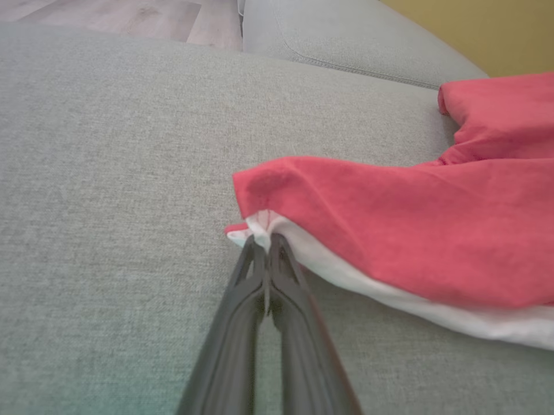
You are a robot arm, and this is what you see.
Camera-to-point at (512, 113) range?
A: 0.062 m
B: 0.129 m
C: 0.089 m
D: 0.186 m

D: 0.186 m

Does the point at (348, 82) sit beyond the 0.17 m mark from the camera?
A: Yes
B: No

A: Yes

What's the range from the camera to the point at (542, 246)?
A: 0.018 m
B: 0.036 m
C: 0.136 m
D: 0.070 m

C: 0.136 m

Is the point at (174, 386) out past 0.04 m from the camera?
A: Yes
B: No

A: Yes

